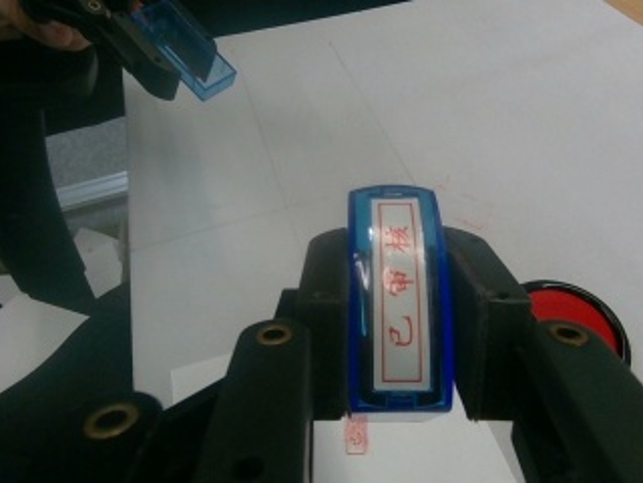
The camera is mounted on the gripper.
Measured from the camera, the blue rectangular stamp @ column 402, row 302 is 0.09m away.
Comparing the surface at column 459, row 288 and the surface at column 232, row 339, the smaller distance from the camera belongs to the surface at column 459, row 288.
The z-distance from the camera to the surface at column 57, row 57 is 0.30m.
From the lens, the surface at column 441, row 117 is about 0.35m away.
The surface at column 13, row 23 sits 0.23m from the camera.
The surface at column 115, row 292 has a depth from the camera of 0.38m.
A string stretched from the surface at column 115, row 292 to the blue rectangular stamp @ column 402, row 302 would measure 0.35m.
